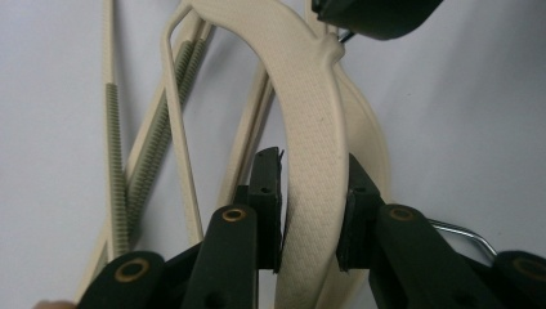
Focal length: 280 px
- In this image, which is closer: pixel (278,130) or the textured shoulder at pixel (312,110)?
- The textured shoulder at pixel (312,110)
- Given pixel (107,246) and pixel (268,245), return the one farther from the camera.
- Pixel (107,246)
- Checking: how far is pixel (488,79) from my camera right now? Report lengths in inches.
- 4.8 in
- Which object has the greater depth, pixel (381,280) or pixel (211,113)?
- Pixel (211,113)
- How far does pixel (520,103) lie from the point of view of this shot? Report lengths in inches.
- 4.6 in
